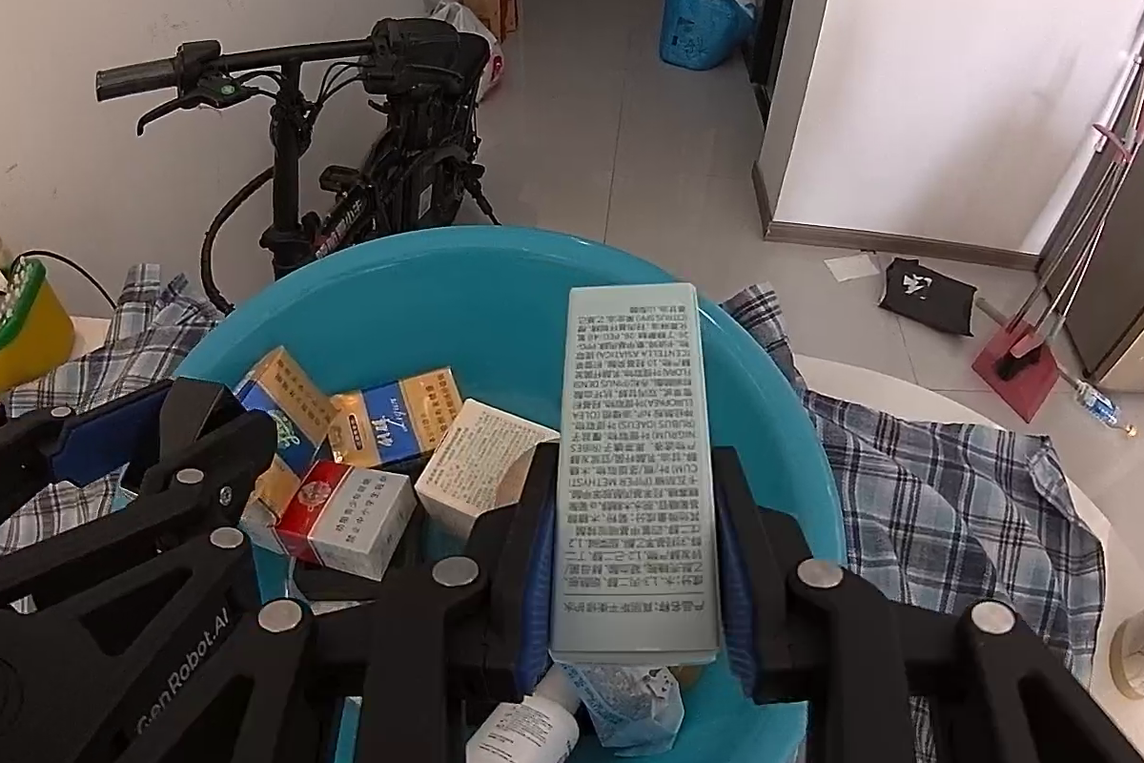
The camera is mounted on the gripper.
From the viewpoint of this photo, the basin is 32.4 cm away.
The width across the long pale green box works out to 2.8 cm.
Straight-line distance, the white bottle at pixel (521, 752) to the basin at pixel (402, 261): 26.5 cm.
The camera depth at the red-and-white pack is 25.1 cm.
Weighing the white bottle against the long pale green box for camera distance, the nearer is the long pale green box.
